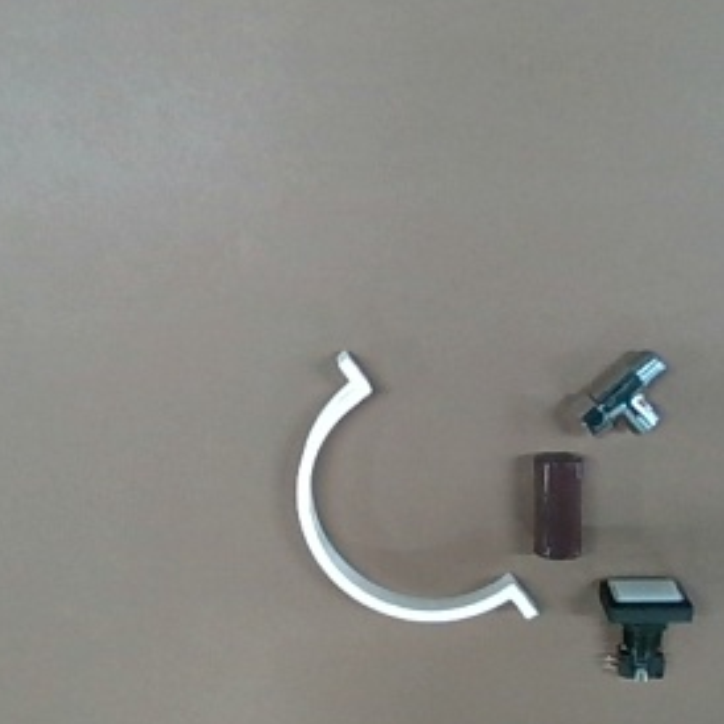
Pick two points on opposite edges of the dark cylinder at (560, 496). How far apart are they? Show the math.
True size: about 6.5 cm
Edge pixels: (560, 453), (560, 558)
Size in pixels = 558 - 453 = 105 px
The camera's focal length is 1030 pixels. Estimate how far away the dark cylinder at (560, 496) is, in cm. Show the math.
Distance = focal length * true size / size in pixels = 1030 * 6.5 / 105 = 63.8 cm
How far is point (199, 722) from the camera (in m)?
0.681
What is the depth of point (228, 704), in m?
0.678
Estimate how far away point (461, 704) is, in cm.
66.6
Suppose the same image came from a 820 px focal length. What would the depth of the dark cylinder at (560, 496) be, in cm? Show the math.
Distance = focal length * true size / size in pixels = 820 * 6.5 / 105 = 50.8 cm
